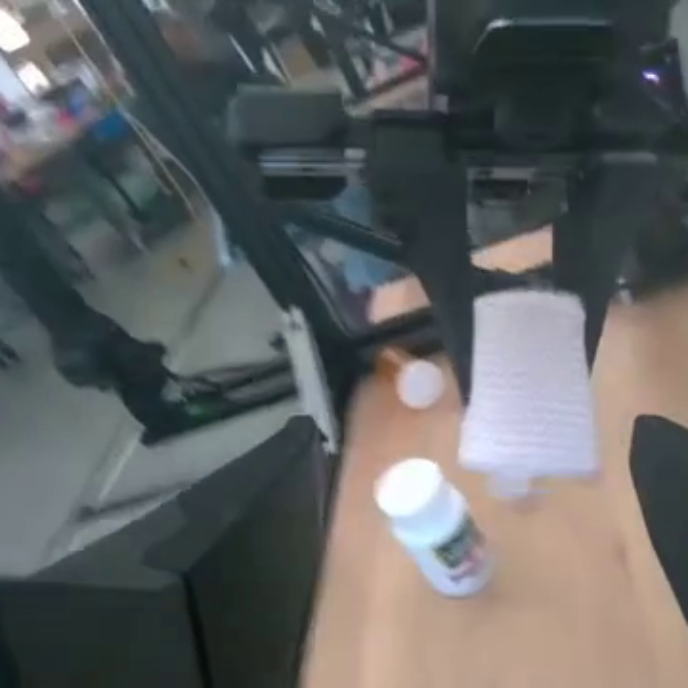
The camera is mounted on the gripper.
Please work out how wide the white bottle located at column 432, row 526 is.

4.6 cm

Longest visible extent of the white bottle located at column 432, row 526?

10.2 cm

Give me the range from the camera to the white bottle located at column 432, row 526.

38.7 cm

